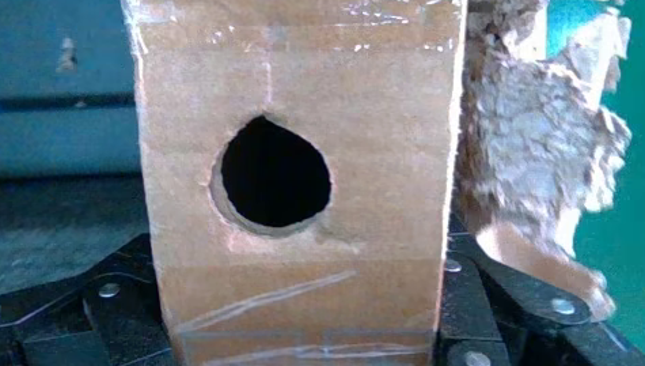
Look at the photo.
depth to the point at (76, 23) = 29.6 centimeters.
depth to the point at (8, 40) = 29.3 centimeters.
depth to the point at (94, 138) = 30.7 centimeters.
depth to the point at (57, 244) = 26.5 centimeters.
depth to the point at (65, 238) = 26.6 centimeters.
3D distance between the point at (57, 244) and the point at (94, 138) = 6.6 centimeters.
